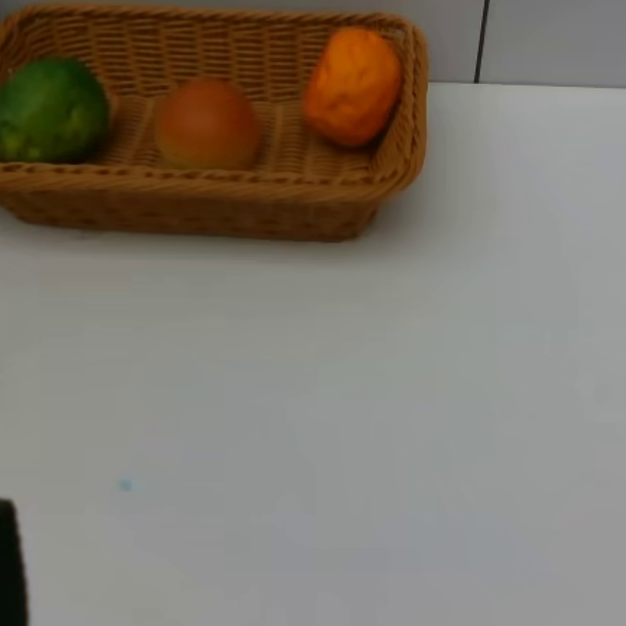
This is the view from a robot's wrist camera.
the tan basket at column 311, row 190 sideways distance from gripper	Left: 0.005 meters
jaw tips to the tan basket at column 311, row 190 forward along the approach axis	0.383 meters
